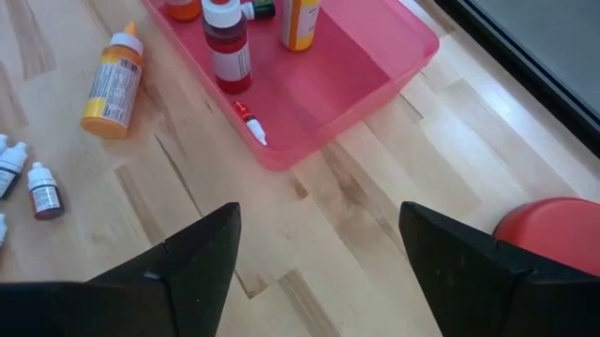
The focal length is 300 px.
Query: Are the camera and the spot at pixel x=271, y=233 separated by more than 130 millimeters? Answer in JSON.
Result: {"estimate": true}
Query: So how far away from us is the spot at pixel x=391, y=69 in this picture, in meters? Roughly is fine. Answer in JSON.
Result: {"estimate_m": 0.32}
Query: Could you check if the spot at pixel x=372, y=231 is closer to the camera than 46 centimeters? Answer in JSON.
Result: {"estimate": true}
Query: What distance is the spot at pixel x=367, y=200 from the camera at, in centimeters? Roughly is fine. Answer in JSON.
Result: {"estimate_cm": 27}
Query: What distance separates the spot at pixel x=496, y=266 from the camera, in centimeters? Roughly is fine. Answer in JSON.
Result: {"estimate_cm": 6}
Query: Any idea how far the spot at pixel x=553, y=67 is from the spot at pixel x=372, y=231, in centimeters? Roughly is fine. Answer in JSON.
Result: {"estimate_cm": 27}
